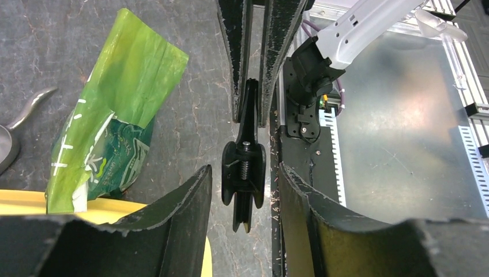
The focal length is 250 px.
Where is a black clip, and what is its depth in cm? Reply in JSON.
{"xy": [243, 154], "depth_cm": 13.9}
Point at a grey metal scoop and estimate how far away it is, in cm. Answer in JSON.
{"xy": [9, 141], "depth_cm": 39.7}
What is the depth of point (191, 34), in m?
0.562
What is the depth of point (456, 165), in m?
0.577
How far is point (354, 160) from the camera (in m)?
0.526
